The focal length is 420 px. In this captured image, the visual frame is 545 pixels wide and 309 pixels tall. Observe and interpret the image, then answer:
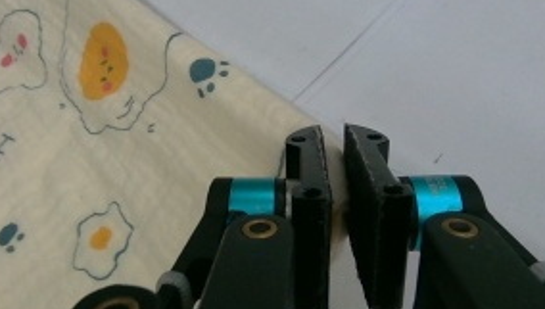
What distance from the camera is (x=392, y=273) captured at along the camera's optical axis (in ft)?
0.26

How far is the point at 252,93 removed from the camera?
15.4 centimetres

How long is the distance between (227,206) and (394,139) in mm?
88

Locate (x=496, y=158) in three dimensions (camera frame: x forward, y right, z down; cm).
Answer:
(13.7, 7.5, 0.1)

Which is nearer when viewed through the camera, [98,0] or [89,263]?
[89,263]

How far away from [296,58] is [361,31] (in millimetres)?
30

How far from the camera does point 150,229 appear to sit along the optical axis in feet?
0.55

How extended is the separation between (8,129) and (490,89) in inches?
8.68

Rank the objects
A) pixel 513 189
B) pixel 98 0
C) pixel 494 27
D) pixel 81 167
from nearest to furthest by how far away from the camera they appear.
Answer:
1. pixel 513 189
2. pixel 494 27
3. pixel 81 167
4. pixel 98 0

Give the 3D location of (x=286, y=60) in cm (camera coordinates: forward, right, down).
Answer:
(18.2, 0.7, -4.1)

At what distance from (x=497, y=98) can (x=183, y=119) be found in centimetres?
12.2

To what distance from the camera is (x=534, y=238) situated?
123 mm

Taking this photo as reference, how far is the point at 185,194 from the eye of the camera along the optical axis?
0.544 ft

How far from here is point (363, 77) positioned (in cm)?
16.6

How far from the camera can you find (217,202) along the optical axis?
0.08 metres

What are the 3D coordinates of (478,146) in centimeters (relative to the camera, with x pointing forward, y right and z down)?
(14.0, 7.1, -0.3)

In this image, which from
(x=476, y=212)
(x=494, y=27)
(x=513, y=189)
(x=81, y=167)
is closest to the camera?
(x=476, y=212)

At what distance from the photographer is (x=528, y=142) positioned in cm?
13.6

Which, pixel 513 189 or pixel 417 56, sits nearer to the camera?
pixel 513 189

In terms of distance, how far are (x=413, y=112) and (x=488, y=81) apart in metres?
0.03

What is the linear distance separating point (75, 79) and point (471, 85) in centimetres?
18.3

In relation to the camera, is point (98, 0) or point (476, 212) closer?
point (476, 212)

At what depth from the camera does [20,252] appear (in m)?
0.18
